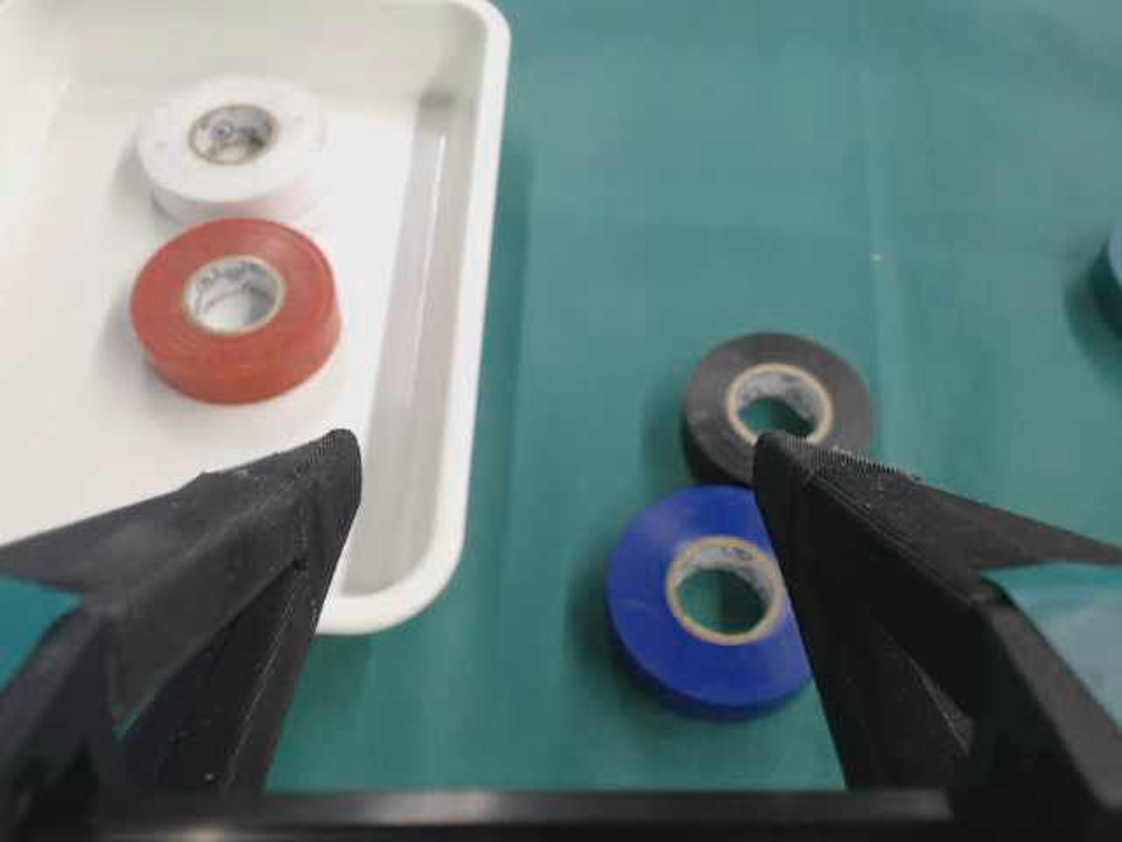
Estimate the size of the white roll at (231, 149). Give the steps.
Actual size: about 7.5 cm
Edge pixels: (139, 153), (325, 146)
Size in pixels = sqrt((325 - 139)^2 + (153 - 146)^2) = 186 px
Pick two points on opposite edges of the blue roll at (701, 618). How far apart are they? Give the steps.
Actual size: about 7.4 cm
Edge pixels: (664, 500), (733, 718)
Size in pixels = sqrt((733 - 664)^2 + (718 - 500)^2) = 229 px
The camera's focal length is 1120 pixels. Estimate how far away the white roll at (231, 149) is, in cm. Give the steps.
Depth = focal length * actual size / size in pixels = 1120 * 7.5 / 186 = 45.2 cm
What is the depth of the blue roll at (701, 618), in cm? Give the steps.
Depth = focal length * actual size / size in pixels = 1120 * 7.4 / 229 = 36.2 cm
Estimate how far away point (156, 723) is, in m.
0.128
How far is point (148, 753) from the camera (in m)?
0.125
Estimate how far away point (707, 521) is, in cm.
37.1
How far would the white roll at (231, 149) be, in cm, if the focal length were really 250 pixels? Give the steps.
Depth = focal length * actual size / size in pixels = 250 * 7.5 / 186 = 10.1 cm
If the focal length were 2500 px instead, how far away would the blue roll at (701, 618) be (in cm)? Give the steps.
Depth = focal length * actual size / size in pixels = 2500 * 7.4 / 229 = 80.8 cm
